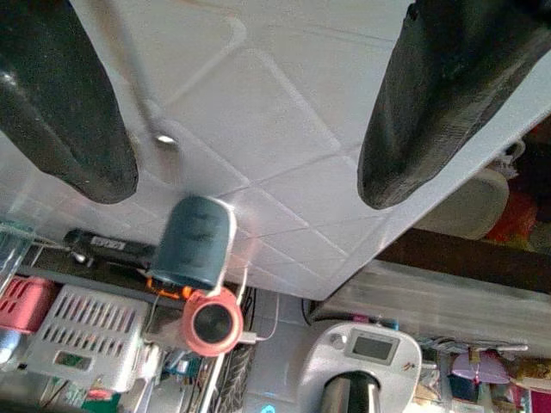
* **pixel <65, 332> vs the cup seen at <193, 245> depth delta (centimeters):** 41
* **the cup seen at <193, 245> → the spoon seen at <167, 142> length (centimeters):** 11
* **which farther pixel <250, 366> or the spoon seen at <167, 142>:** pixel <250, 366>
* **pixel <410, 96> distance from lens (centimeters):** 7
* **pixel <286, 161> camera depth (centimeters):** 28
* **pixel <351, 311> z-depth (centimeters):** 82
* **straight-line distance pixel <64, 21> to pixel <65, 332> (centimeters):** 85
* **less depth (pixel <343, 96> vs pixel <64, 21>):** pixel <64, 21>
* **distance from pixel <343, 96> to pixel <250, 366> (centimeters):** 92
